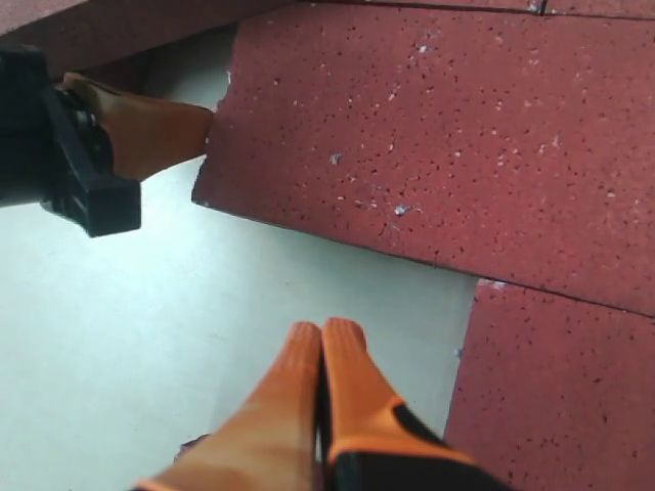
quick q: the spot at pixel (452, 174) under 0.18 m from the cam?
No.

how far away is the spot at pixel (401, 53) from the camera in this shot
That's 0.248 m.

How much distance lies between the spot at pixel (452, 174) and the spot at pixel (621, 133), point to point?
About 0.068 m, straight-line.

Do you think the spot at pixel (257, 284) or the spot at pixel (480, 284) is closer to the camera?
The spot at pixel (480, 284).

